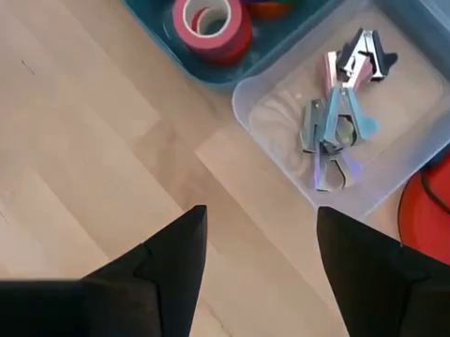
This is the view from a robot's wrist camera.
Horizontal alignment with the tape at 220,46 requires moving which way, left or right? Tell me briefly.
left
How far forward of the tool tip is the tape at 220,46, along the tool axis? Tell me briefly.
Roughly 18.9 cm.
